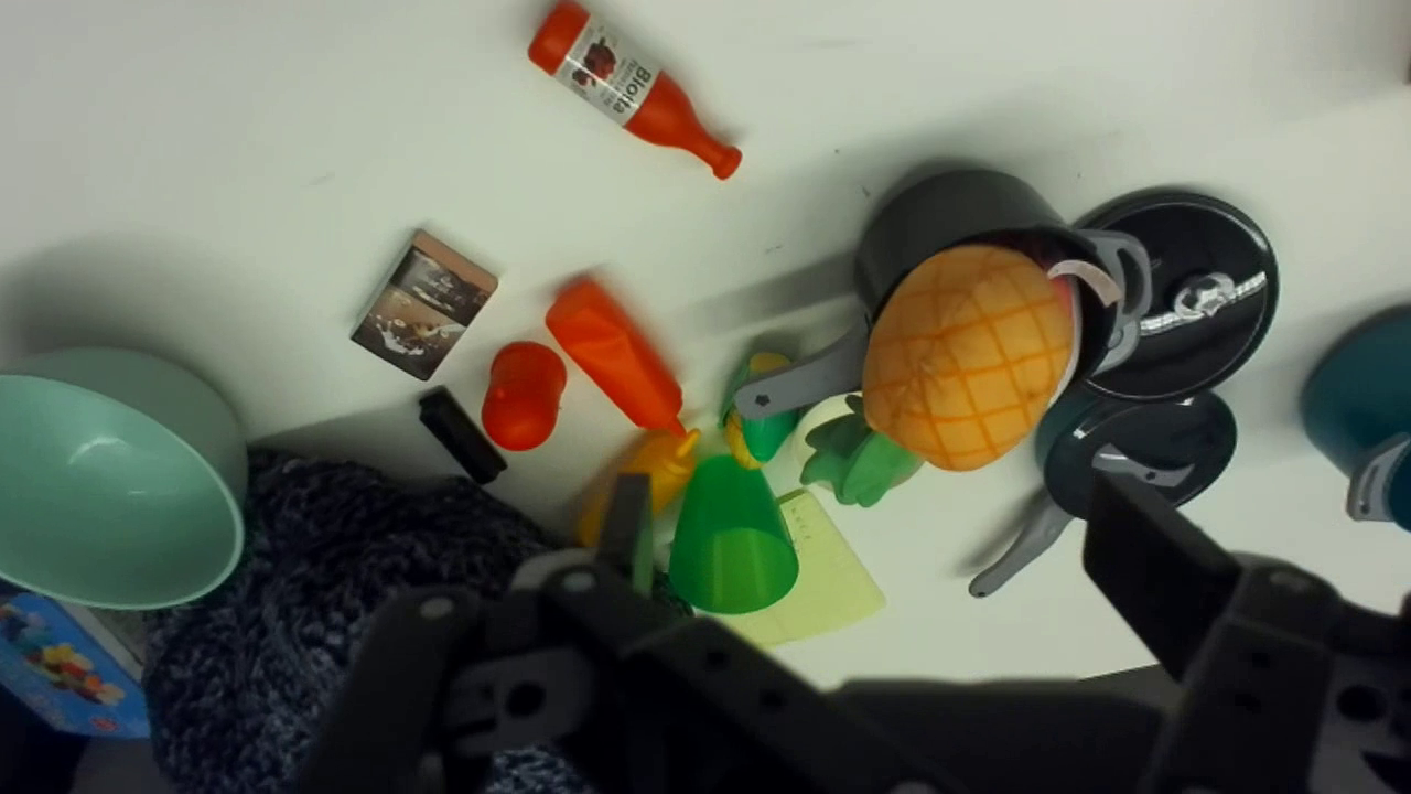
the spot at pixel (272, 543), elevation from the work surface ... 6.0 cm
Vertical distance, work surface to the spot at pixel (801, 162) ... 0.0 cm
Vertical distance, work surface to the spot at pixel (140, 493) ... 3.2 cm
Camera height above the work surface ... 40.9 cm
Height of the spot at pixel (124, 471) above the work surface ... 2.7 cm
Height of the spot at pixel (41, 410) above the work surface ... 3.3 cm
